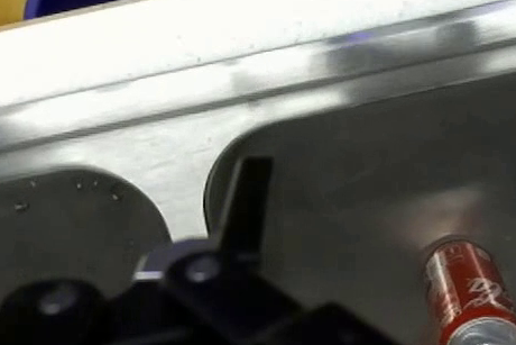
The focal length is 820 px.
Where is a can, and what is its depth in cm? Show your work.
Position in the image: (469, 303)
Opposite edges: (430, 311), (508, 294)
Apparent size = √((508 - 430)² + (311 - 294)²) = 80 px
Actual size ≈ 5.6 cm
Depth = focal length · actual size / apparent size = 820 · 5.6 / 80 = 57.4 cm
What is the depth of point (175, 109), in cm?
42.8
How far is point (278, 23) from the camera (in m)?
0.42
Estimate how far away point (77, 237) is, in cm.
58.5
